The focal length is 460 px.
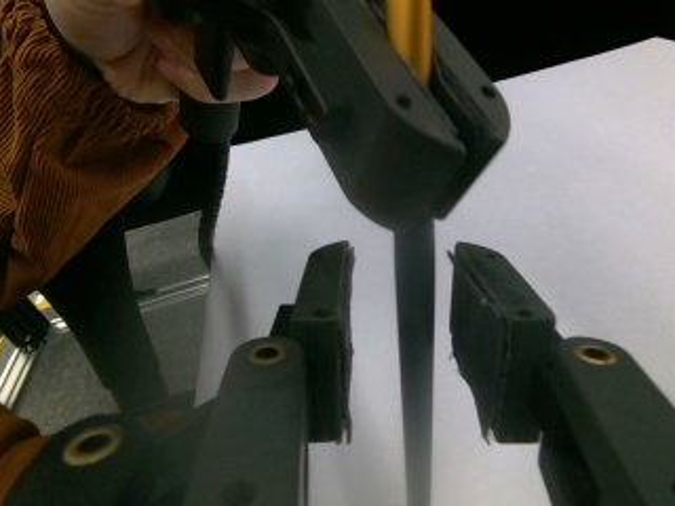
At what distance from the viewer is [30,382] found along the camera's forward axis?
4.205 ft

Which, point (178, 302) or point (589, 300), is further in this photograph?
point (178, 302)

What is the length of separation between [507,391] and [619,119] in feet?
1.266

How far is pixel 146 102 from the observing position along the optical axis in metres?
0.200

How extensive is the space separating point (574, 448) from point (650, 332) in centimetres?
19.7

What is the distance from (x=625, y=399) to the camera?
59 millimetres

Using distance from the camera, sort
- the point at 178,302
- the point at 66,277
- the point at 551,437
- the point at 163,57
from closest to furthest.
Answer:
the point at 551,437
the point at 163,57
the point at 66,277
the point at 178,302

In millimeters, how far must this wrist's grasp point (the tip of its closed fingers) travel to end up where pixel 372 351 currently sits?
145

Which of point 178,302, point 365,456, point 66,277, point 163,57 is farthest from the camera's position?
point 178,302

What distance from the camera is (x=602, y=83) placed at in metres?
0.430

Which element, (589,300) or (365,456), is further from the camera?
(589,300)

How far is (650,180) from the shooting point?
0.303 meters

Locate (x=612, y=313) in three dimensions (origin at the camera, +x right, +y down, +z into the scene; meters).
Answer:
(0.144, 0.031, 0.230)

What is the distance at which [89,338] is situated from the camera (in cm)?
44.8

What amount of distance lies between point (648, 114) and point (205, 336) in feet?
1.275

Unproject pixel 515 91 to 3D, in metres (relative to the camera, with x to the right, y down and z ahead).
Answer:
(0.183, -0.165, 0.458)

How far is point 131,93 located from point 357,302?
16.1cm

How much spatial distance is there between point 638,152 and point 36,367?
1.510m

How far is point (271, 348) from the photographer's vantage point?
7.4 centimetres

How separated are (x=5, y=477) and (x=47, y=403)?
107.9 cm

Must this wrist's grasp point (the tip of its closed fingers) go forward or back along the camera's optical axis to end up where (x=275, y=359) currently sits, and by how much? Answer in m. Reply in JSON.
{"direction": "back", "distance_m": 0.041}

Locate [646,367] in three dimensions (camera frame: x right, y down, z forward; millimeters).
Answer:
(143, 53, 203)

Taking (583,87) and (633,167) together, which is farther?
(583,87)

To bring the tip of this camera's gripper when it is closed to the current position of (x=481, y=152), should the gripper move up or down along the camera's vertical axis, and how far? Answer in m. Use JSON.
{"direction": "up", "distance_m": 0.022}

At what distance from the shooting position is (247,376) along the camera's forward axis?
0.067 meters

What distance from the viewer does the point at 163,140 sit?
237 mm

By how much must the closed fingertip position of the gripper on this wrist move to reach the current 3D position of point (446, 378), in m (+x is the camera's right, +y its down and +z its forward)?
(0.039, 0.056, 0.113)
